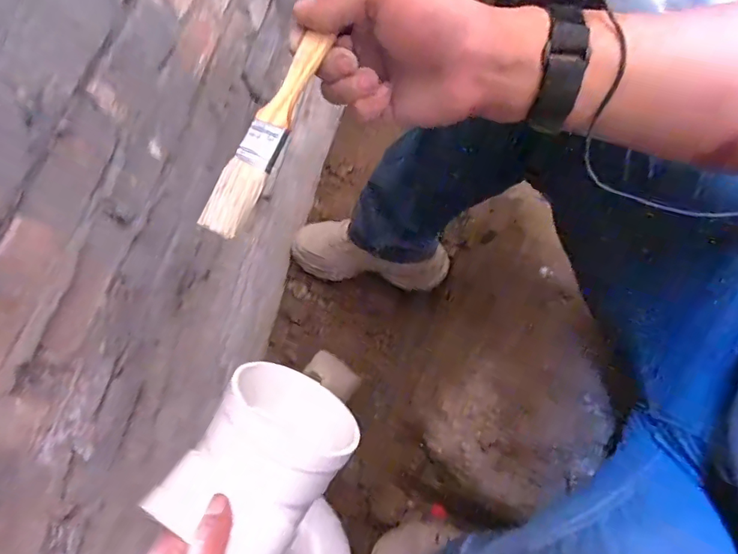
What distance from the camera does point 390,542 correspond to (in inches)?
27.60

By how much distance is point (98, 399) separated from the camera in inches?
17.42

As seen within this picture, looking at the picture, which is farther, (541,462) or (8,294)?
(541,462)

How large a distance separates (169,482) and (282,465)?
8.5 cm

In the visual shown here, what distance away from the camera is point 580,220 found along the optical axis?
461 millimetres

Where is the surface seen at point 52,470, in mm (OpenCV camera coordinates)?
(-267, 164, 400)

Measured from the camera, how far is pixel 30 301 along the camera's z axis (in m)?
0.34

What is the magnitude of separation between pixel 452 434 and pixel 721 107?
1.497 ft

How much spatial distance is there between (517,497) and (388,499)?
8.36 inches

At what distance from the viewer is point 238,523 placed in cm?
34.6

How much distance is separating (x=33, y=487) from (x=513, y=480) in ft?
1.68

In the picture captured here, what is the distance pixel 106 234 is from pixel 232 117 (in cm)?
24.1

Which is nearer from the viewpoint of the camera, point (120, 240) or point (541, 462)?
point (120, 240)

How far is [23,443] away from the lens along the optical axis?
0.36 meters

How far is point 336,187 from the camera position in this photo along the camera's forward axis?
92.9cm

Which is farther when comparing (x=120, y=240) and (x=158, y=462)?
(x=158, y=462)

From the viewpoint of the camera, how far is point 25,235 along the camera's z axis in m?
0.32

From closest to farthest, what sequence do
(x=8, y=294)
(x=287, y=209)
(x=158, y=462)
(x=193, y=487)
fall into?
(x=8, y=294)
(x=193, y=487)
(x=158, y=462)
(x=287, y=209)

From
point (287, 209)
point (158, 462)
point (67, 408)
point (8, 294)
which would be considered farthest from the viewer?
point (287, 209)

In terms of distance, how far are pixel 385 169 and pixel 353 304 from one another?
253 millimetres

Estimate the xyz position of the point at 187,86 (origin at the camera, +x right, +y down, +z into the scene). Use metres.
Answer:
(-0.183, -0.193, 0.479)

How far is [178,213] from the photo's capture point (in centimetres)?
48.9

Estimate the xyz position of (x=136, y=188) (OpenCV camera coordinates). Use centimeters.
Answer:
(-20.9, -7.9, 42.5)
